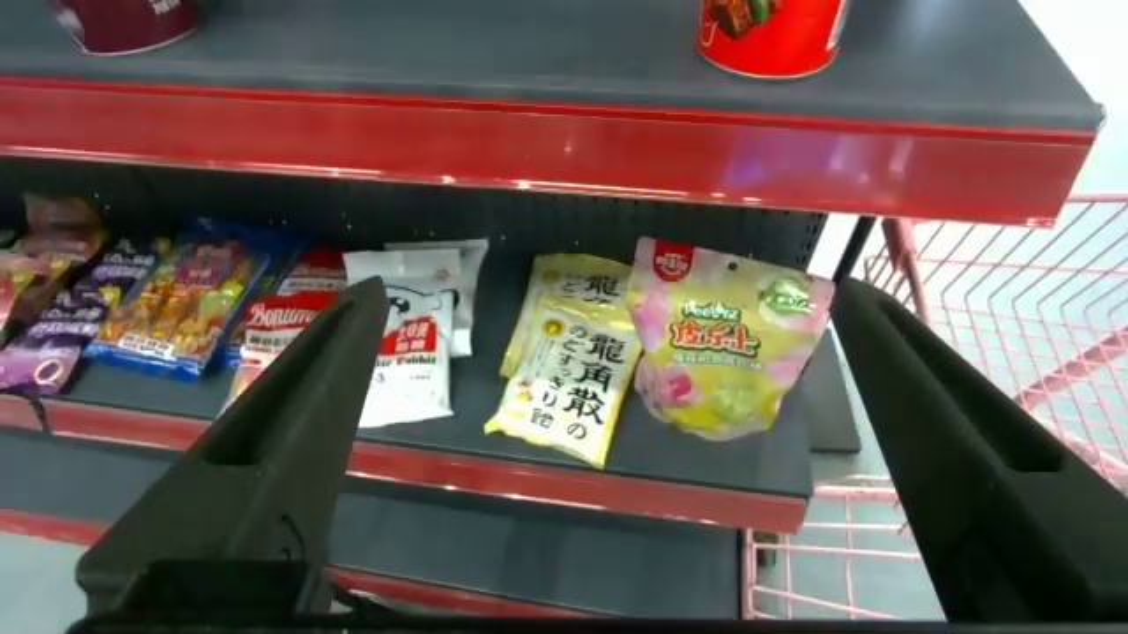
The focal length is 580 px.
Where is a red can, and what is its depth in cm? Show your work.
Position in the image: (765, 37)
Edges: (698, 39), (838, 39)
Span in the image = 838 - 698 = 140 px
Physical span ≈ 5.9 cm
Depth = focal length · physical span / span in the image = 580 · 5.9 / 140 = 24.4 cm
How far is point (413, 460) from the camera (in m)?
0.616
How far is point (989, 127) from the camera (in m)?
0.238
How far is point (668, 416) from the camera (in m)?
0.600
